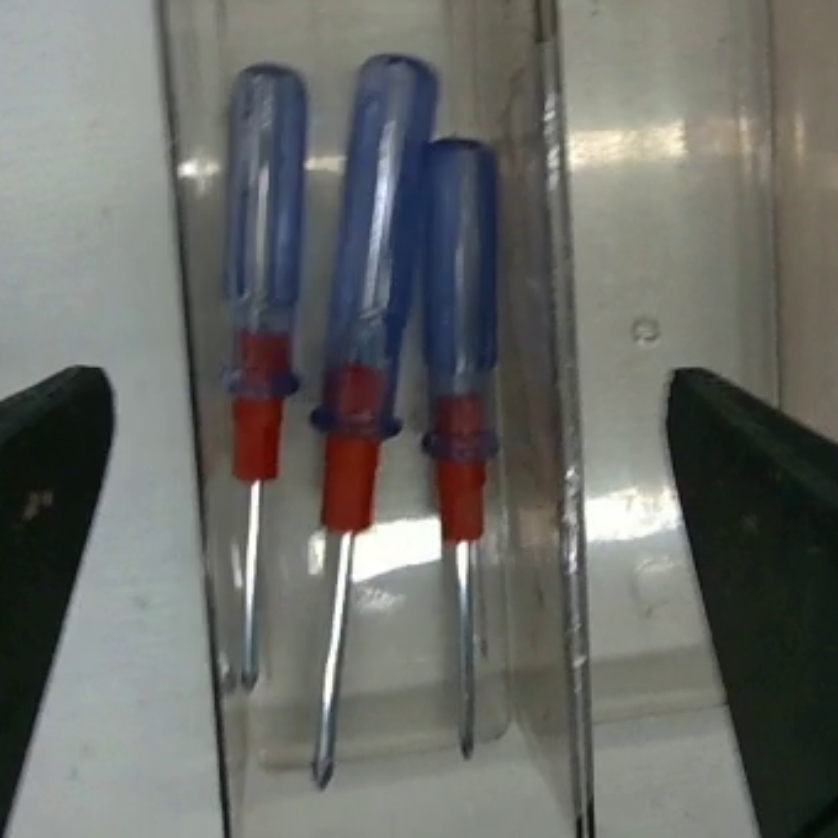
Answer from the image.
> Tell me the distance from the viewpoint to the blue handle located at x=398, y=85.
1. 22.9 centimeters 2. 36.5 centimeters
1
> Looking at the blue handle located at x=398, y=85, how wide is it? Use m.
0.019 meters.
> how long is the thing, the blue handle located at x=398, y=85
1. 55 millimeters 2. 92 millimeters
2
